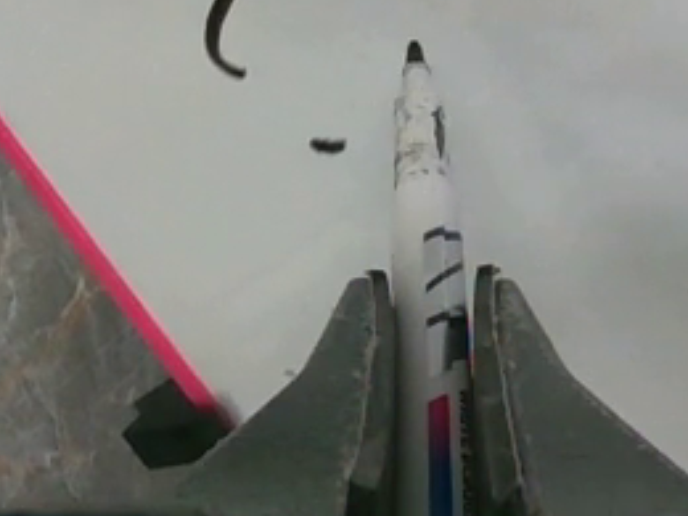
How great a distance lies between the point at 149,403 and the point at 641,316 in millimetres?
132

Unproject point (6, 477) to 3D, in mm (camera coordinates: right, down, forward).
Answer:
(-87, 56, 312)

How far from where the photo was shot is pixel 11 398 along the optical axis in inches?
12.11

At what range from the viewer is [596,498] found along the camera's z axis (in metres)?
0.077

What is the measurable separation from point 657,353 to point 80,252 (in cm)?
13.6

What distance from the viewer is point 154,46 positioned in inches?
9.32

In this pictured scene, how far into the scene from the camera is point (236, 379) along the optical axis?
279 millimetres

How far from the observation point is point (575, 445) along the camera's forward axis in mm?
88

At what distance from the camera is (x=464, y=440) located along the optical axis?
0.310 feet

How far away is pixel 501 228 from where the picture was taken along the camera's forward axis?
0.740 ft

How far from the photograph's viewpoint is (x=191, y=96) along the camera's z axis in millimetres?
240

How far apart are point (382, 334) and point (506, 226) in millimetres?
112

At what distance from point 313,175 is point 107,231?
59mm

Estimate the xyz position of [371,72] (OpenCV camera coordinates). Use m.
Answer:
(0.006, -0.036, 0.219)

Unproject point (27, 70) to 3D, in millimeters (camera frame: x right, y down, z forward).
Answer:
(-68, -41, 254)

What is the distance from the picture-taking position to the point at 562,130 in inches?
8.21

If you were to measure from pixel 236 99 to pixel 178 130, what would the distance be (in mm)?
18
